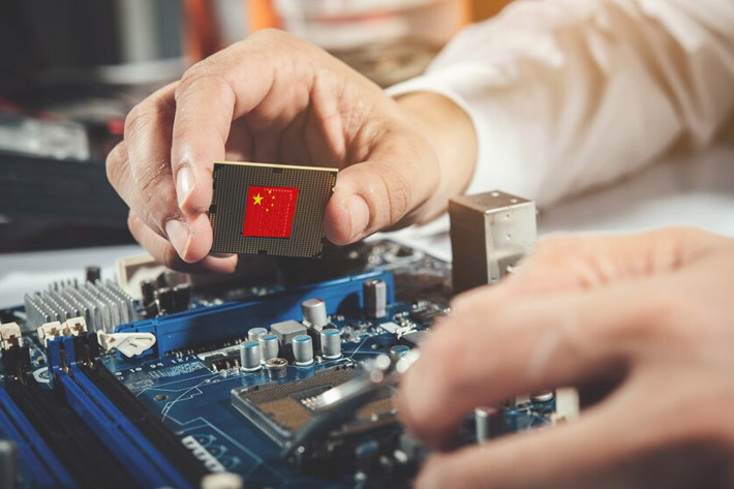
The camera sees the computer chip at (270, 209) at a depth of 15 inches.
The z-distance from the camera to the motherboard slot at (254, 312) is 16 inches.
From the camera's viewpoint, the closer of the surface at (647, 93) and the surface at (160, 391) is the surface at (160, 391).
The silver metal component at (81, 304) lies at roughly 16 inches from the camera.
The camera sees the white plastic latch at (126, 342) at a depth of 15 inches.
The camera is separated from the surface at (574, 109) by 23 inches.
